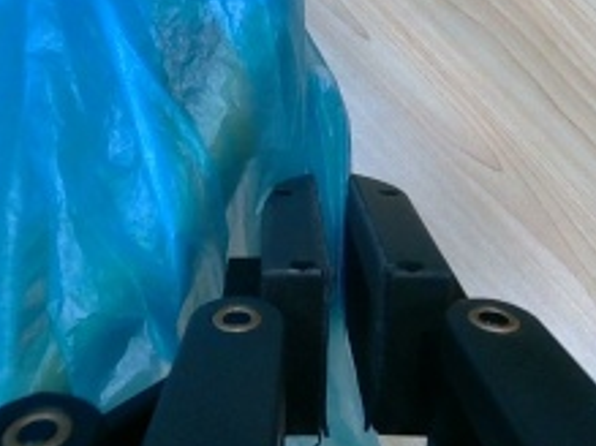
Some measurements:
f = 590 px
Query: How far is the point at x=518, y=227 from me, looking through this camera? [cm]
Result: around 29.3 centimetres
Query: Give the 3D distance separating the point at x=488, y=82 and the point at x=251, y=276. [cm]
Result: around 26.5 centimetres
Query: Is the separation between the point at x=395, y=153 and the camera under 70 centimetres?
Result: yep
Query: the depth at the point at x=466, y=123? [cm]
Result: around 30.6 centimetres
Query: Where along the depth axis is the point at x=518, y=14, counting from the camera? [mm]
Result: around 326 millimetres
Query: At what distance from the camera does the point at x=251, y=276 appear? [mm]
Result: around 84 millimetres
